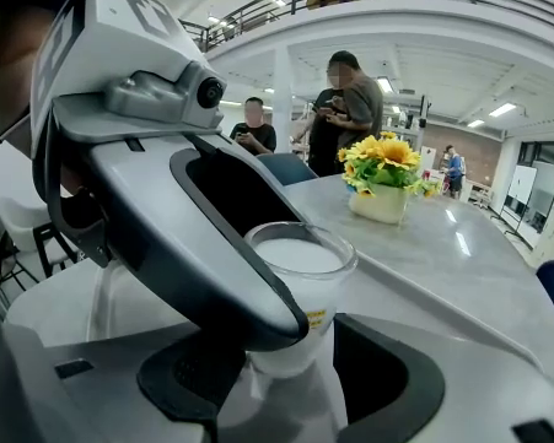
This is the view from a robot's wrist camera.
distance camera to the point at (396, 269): 22.1 cm
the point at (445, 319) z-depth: 11.9 cm
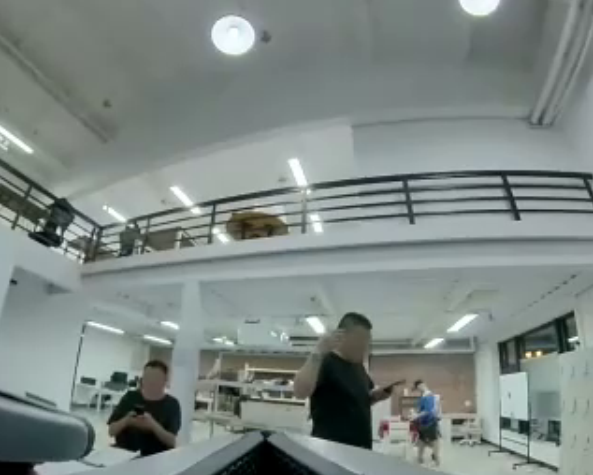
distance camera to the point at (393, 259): 294.1 cm
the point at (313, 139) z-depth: 508.2 cm
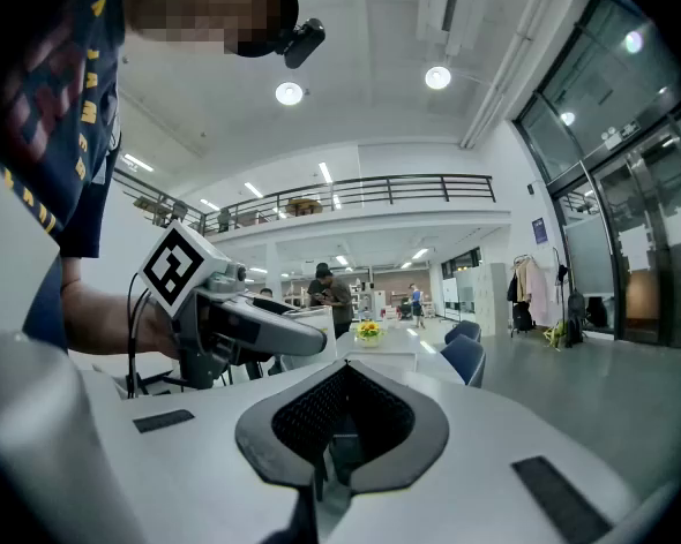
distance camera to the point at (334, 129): 372.5 cm
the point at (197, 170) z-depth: 433.5 cm
